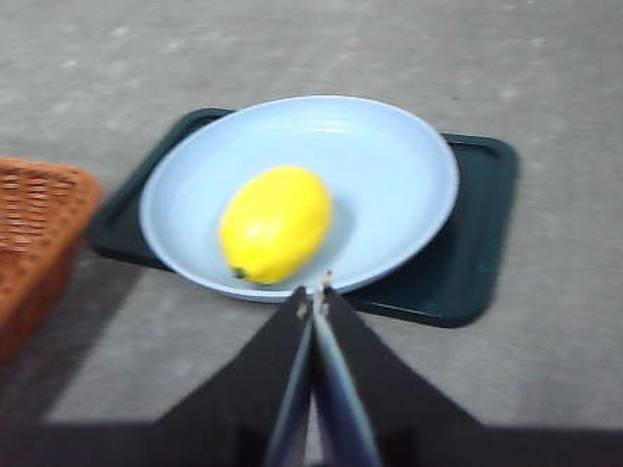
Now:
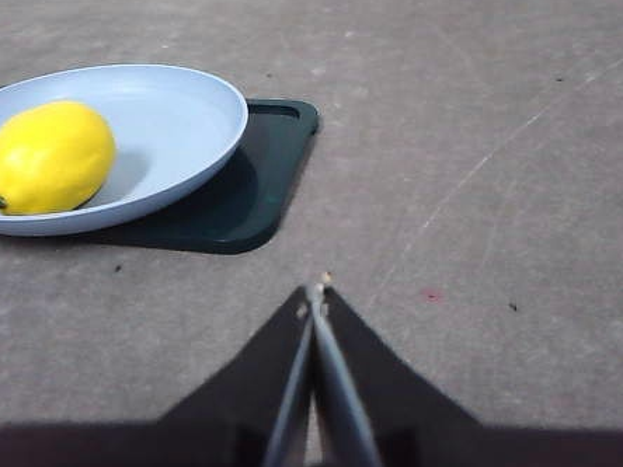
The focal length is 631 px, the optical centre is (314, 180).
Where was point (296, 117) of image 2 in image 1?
[495, 160]
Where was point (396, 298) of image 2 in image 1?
out of view
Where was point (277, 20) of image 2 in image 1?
[454, 22]
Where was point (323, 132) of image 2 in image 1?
[524, 177]
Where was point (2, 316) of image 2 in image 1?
hidden
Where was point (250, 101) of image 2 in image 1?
[443, 136]
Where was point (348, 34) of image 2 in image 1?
[535, 42]
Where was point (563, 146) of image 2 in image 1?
out of view
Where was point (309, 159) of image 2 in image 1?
[513, 212]
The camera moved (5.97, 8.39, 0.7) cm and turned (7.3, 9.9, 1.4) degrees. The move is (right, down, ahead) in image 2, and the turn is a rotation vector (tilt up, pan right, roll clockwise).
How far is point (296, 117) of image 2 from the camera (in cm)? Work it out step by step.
Match in image 1: (495, 160)
Lens distortion: small
Corrected for the turn = (495, 160) rotated by (-7.3, -9.9, -1.4) degrees = (382, 237)
Shift in y = 237 - 117 = 120 px
Pixels from centre = 237 - 180 = 57 px
Depth = (focal length * move down - pixels from centre * move ahead) / shift = (631 * 8.39 - 57 * 0.7) / 120 = (5294.09 - 39.9) / 120 = 5254.19 / 120 = 43.8 cm
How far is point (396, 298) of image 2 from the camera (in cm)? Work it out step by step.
Match in image 1: out of view, so can't triangulate
Depth by eye: about 29.8 cm
